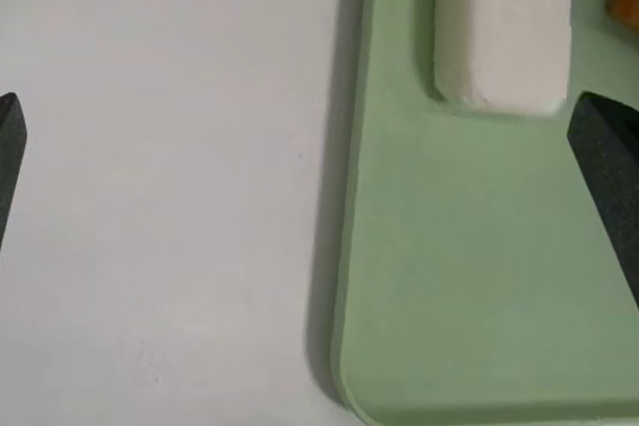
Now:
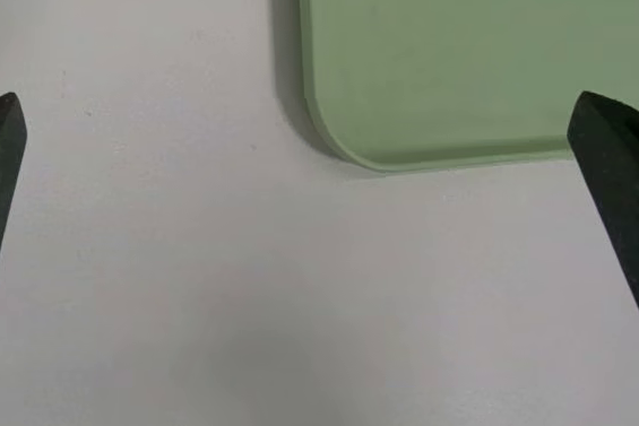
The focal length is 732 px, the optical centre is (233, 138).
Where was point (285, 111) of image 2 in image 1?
[308, 361]
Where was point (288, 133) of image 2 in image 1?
[307, 381]
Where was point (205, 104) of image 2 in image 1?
[239, 350]
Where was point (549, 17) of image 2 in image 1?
[558, 292]
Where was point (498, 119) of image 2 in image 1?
[498, 382]
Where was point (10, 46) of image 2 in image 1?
[83, 289]
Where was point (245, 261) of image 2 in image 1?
out of view
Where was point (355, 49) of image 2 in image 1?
[378, 311]
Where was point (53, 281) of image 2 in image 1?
out of view
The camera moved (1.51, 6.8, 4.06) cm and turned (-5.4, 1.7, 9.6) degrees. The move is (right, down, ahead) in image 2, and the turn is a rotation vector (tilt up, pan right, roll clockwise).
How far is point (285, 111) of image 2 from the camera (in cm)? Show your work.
Match in image 1: (308, 361)
Lens distortion: small
With the camera's turn undone = (308, 361) rotated by (5.4, -1.7, -9.6) degrees = (314, 274)
Disparity in y = 274 − 111 = 163 px
Pixels from centre = 274 − 138 = 136 px
Depth = (focal length × move down − pixels from centre × move ahead) ÷ disparity = (732 × 6.8 − 136 × 4.06) ÷ 163 = (4977.6 − 552.16) ÷ 163 = 4425.44 ÷ 163 = 27.1 cm
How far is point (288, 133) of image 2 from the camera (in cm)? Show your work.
Match in image 1: (307, 381)
Lens distortion: small
With the camera's turn undone = (307, 381) rotated by (5.4, -1.7, -9.6) degrees = (316, 293)
Disparity in y = 293 − 133 = 160 px
Pixels from centre = 293 − 138 = 155 px
Depth = (focal length × move down − pixels from centre × move ahead) ÷ disparity = (732 × 6.8 − 155 × 4.06) ÷ 160 = (4977.6 − 629.3) ÷ 160 = 4348.3 ÷ 160 = 27.2 cm
